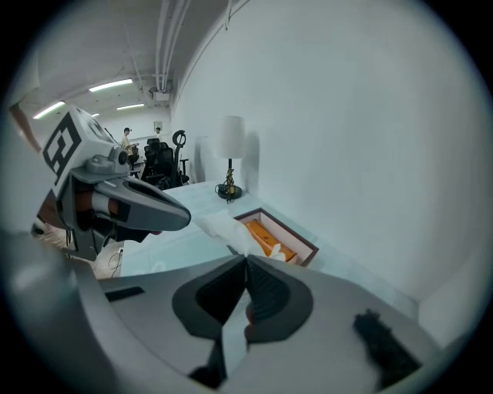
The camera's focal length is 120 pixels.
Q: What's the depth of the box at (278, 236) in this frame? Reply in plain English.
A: The camera is 30.8 cm from the box at (278, 236).
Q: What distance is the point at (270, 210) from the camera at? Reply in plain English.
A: Roughly 52.1 cm.
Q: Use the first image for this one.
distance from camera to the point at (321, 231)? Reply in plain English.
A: It's roughly 36.2 cm from the lens.
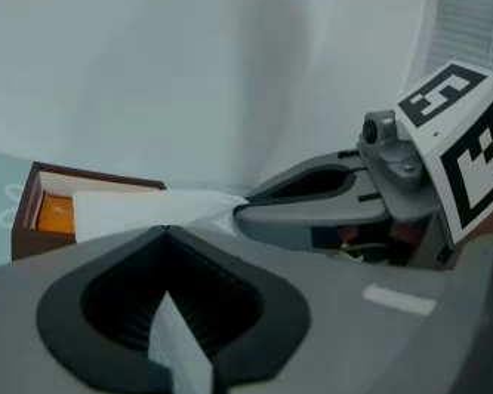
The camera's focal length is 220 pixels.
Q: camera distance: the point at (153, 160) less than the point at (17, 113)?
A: No.
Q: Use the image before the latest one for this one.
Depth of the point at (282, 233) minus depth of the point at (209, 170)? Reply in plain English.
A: -79.5 cm.
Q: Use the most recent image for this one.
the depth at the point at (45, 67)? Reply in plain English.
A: 22.9 cm, roughly.
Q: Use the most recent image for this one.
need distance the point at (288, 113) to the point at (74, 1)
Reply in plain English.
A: That's roughly 64.3 cm.
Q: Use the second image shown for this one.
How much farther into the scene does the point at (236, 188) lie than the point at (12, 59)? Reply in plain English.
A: My estimate is 53.7 cm.
